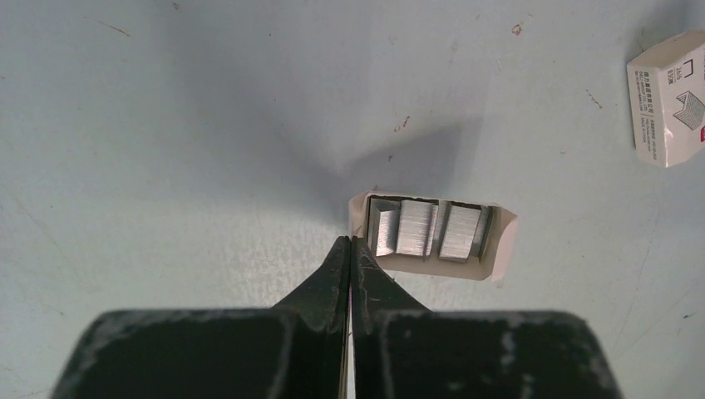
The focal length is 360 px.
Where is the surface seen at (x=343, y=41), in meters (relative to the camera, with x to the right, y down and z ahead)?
(-0.004, -0.057, 0.126)

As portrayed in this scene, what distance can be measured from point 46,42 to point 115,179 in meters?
0.04

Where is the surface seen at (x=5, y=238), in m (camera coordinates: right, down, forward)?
(-0.124, 0.013, 0.126)

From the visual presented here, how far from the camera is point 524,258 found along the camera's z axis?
20.2 cm

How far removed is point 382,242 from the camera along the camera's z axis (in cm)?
15.0

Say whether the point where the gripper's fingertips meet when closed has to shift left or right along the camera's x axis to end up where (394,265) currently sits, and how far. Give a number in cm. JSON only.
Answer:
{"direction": "right", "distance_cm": 1.9}

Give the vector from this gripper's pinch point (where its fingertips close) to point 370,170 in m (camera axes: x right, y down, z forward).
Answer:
(0.008, -0.030, 0.002)

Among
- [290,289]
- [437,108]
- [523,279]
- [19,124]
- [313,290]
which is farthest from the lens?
[523,279]

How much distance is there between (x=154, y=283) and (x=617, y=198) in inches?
9.51

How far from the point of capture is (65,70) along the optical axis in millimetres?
109

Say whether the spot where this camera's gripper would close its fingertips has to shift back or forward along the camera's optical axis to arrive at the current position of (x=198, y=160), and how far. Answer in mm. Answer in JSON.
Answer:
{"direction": "back", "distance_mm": 18}

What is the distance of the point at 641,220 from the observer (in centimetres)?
21.5

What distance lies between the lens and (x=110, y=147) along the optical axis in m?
0.12

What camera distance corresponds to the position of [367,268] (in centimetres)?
10.4

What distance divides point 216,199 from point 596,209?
0.20m

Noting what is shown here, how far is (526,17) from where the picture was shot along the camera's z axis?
14.0 cm

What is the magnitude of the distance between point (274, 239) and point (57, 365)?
109 mm

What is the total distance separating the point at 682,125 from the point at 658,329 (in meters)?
0.21

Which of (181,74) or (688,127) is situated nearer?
(181,74)

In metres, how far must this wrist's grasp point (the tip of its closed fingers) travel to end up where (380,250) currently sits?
0.01

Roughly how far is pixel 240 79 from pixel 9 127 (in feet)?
0.24

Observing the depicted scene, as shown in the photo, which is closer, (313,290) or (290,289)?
(313,290)

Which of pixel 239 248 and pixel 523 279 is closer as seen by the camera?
pixel 239 248

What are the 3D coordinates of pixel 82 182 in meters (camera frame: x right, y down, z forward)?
(-0.095, -0.006, 0.124)

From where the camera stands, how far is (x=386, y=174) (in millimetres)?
155

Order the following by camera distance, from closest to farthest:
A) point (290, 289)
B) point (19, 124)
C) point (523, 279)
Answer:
1. point (19, 124)
2. point (290, 289)
3. point (523, 279)

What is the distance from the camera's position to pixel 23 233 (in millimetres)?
126
